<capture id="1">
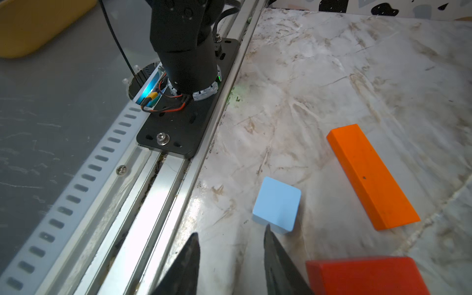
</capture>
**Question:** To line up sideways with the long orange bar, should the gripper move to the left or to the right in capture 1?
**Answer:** Right.

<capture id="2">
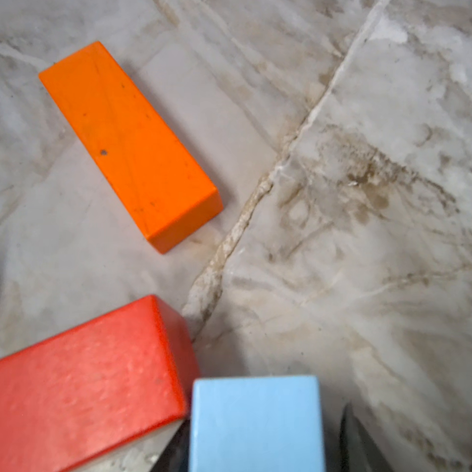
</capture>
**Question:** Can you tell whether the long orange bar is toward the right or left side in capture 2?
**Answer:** Left.

